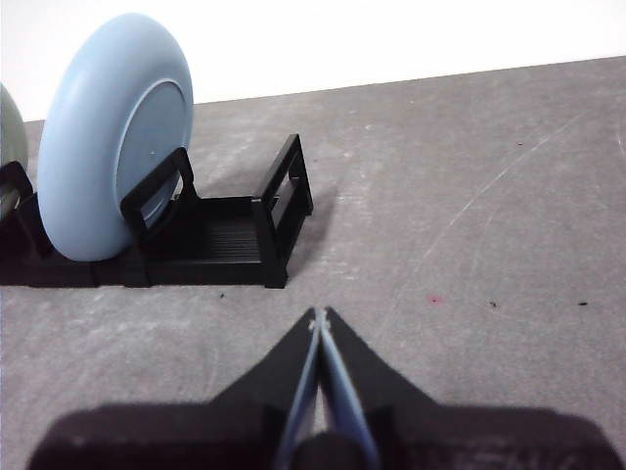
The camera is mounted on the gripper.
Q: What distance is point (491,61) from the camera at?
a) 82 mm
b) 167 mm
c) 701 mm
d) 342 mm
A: c)
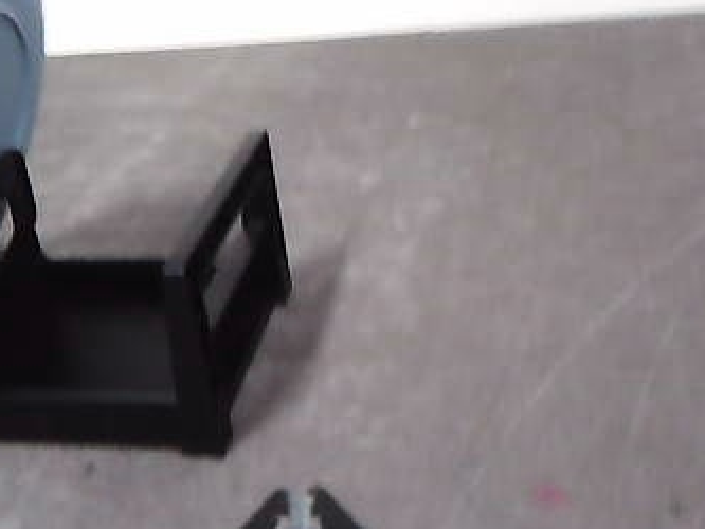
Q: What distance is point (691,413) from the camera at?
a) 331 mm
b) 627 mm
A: a)
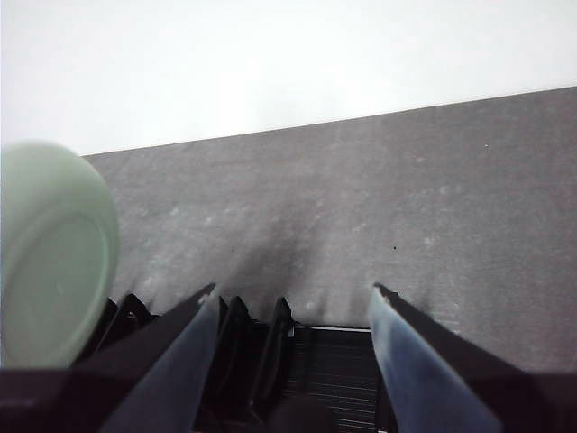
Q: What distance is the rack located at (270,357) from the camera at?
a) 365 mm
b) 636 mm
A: a)
